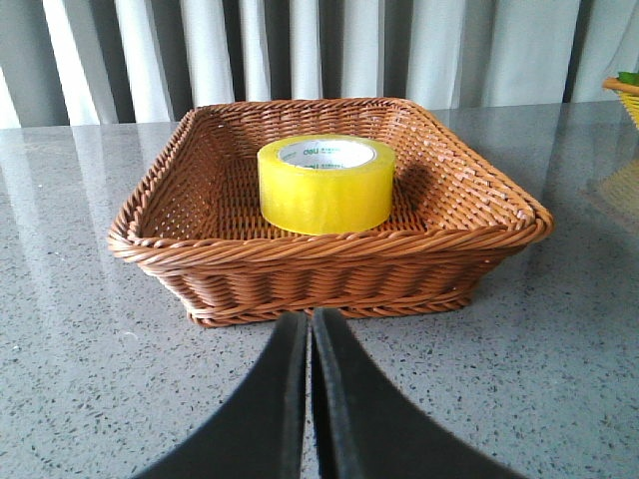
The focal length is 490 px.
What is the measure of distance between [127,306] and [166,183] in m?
0.088

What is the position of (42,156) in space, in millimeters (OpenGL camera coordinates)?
(-335, 74, -596)

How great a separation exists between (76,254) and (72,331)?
101mm

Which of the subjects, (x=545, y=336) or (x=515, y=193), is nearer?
(x=545, y=336)

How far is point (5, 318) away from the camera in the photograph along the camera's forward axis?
0.306 metres

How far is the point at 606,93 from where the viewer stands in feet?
2.598

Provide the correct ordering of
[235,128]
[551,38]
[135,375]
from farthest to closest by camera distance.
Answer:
[551,38]
[235,128]
[135,375]

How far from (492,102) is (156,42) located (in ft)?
1.721

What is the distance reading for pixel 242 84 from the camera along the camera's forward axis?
751mm

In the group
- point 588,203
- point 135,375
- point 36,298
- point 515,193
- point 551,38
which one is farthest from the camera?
point 551,38

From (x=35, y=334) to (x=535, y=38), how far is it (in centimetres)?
74.9

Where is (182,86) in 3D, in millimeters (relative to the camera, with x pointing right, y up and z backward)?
(-210, 200, -749)

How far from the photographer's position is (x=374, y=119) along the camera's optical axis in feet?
1.784

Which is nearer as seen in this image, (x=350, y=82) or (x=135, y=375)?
(x=135, y=375)

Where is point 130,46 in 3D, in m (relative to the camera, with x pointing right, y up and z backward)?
(-0.267, 0.241, -0.694)

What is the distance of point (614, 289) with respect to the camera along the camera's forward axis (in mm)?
321

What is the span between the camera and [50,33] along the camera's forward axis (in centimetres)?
67.1

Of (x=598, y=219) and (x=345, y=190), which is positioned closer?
(x=345, y=190)

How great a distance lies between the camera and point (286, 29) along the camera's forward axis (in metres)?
0.731

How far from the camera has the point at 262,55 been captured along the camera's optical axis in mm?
717

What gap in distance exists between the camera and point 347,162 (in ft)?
1.394

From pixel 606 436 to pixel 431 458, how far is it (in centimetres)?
20.6
